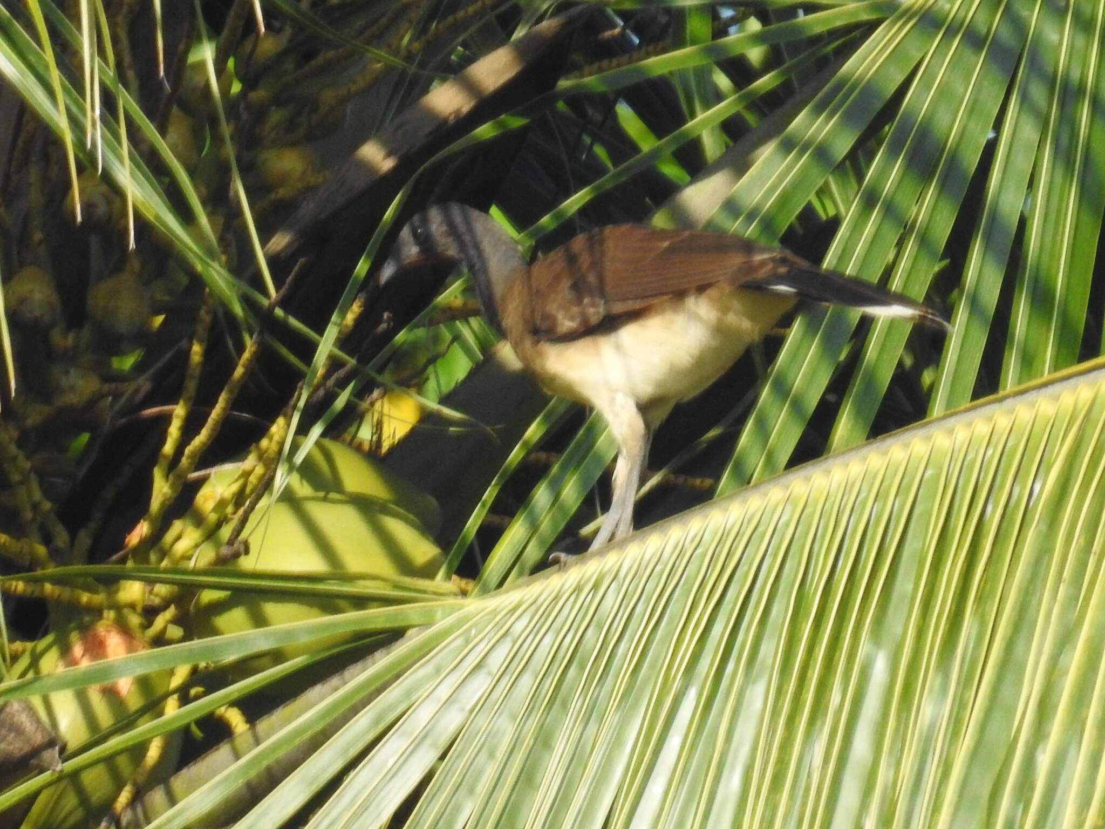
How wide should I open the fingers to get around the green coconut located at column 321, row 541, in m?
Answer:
0.19
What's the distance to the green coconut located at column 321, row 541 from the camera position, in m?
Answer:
1.50
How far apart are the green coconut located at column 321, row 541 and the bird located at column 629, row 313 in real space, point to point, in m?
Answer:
0.43
